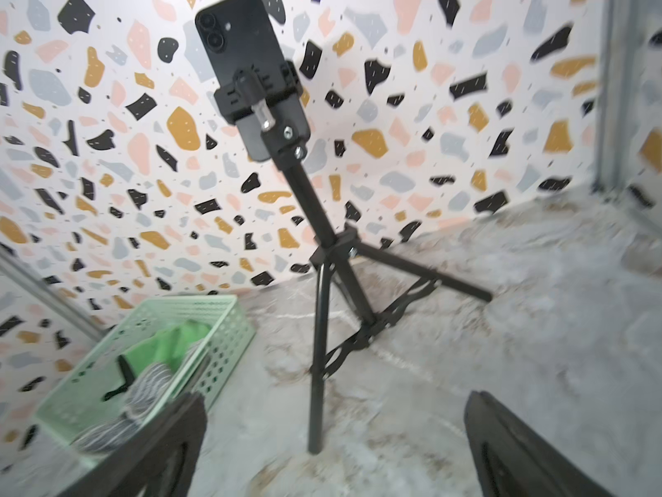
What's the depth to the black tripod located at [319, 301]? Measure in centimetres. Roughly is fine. It's about 31 cm away.
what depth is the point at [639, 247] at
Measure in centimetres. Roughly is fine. 32 cm or so.
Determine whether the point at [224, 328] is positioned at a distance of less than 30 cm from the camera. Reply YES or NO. NO
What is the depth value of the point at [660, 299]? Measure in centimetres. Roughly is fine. 27 cm from the camera.
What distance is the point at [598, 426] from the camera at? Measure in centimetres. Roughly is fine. The depth is 23 cm.
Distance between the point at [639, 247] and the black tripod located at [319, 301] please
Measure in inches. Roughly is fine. The distance is about 15 in.
